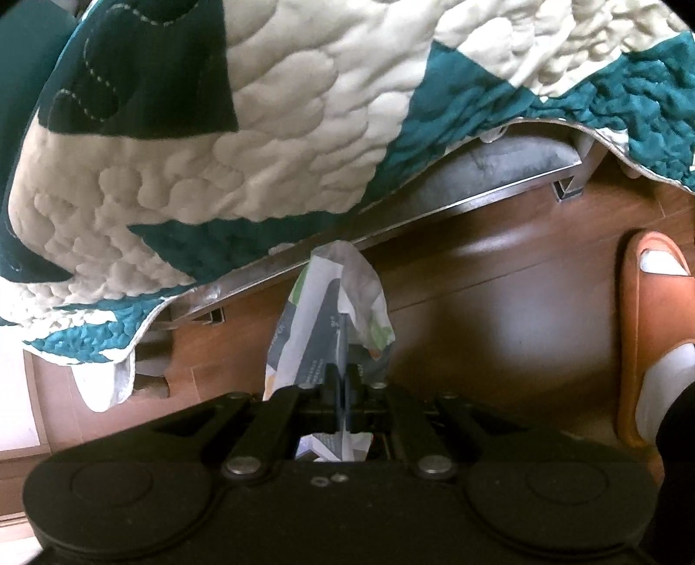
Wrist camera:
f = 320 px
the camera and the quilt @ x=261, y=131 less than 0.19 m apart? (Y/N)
Y.
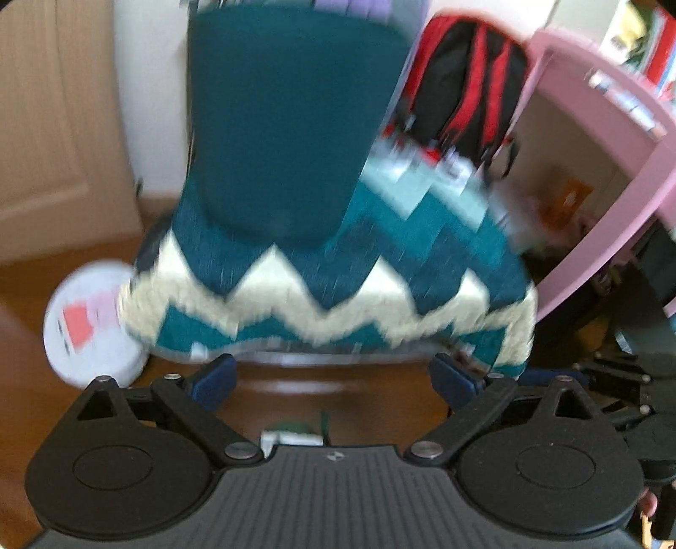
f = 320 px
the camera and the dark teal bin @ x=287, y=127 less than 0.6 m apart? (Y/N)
Y.
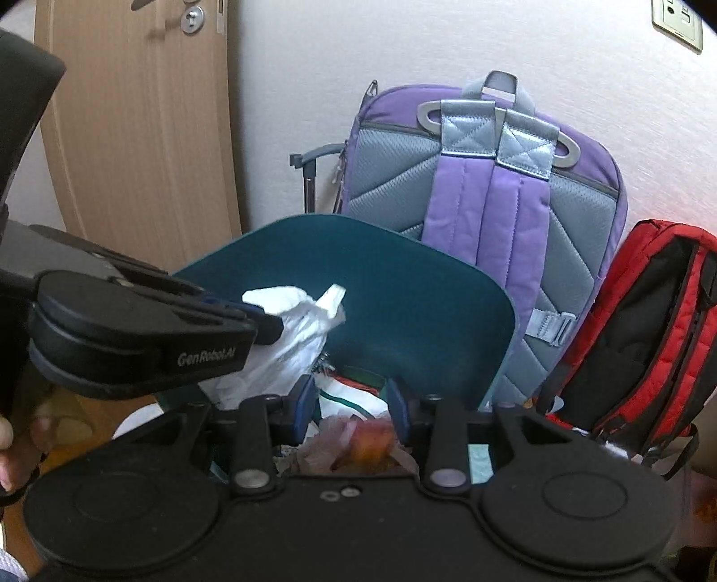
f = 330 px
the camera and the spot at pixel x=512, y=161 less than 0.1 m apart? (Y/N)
N.
